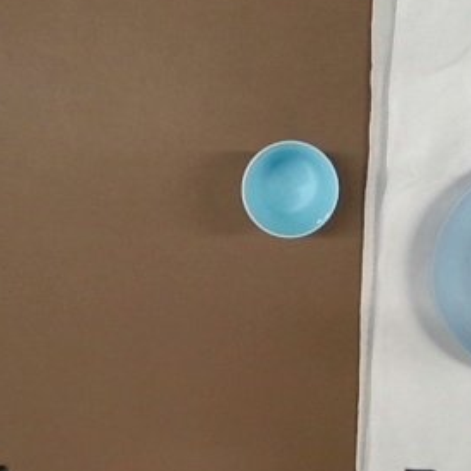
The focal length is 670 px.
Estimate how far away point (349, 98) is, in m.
0.594
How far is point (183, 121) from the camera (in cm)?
60.2
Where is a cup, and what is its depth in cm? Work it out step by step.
Location: (289, 188)
Endpoints: (241, 189), (339, 189)
Apparent span = 339 - 241 = 98 px
True span: about 8.5 cm
Depth = focal length * true span / apparent span = 670 * 8.5 / 98 = 58.1 cm
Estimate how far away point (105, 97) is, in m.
0.601
